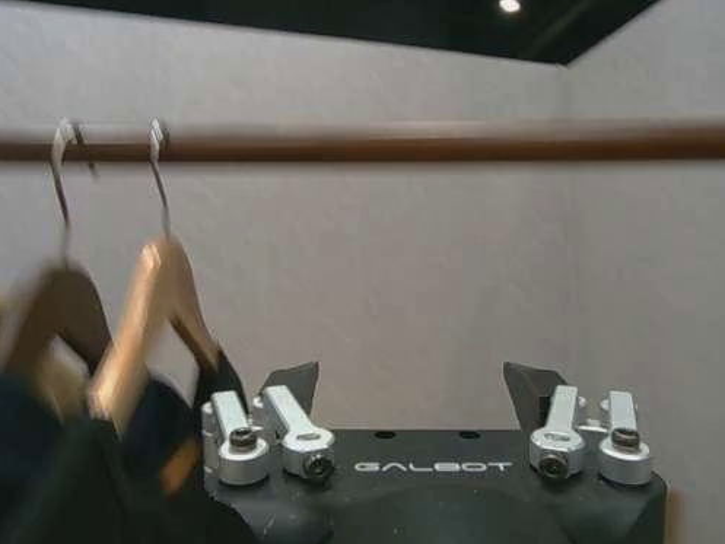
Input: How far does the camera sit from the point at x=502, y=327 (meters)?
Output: 0.92m
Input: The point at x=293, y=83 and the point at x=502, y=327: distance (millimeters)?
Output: 514mm
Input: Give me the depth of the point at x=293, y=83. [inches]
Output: 35in
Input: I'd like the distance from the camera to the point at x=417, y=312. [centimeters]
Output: 93cm
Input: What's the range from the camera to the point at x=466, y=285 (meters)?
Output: 0.93m
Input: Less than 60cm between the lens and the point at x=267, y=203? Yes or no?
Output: no
